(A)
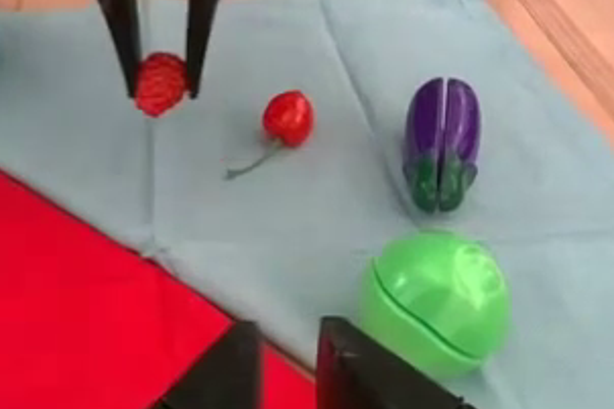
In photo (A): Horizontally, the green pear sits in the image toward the right.
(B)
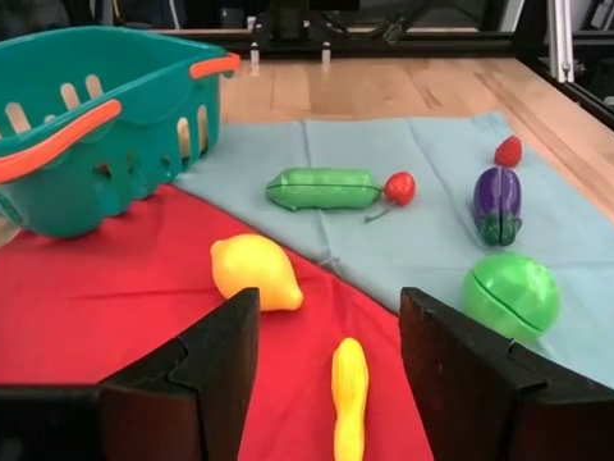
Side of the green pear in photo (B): right.
